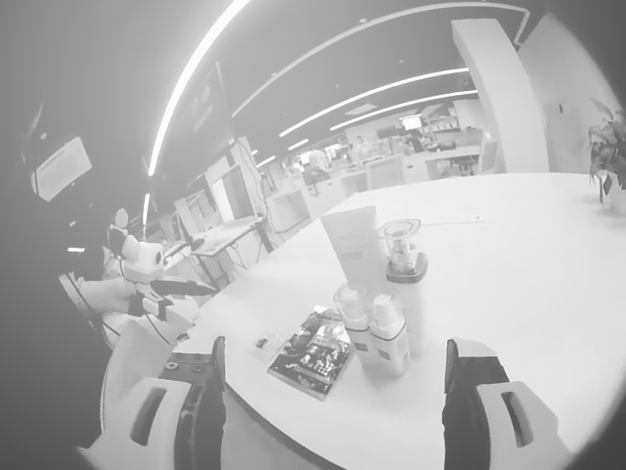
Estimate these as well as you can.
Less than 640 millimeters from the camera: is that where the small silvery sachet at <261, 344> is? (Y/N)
Y

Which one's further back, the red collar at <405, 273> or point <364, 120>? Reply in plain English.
Between the red collar at <405, 273> and point <364, 120>, the greater distance from the camera belongs to point <364, 120>.

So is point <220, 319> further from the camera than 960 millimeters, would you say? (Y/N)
N

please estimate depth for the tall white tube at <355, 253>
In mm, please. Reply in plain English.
The tall white tube at <355, 253> appears at a camera distance of 210 millimeters.

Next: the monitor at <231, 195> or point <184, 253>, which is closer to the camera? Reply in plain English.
Of point <184, 253> and the monitor at <231, 195>, the one nearer the lens is the monitor at <231, 195>.

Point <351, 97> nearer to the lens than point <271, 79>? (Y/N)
N

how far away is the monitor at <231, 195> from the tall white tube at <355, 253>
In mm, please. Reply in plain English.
The tall white tube at <355, 253> and the monitor at <231, 195> sit about 803 millimeters from each other.

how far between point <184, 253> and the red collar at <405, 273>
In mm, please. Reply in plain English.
The actual distance between point <184, 253> and the red collar at <405, 273> is close to 2007 millimeters.

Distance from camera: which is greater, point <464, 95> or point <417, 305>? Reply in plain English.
In this photo, of point <464, 95> and point <417, 305>, the more distant one is point <464, 95>.

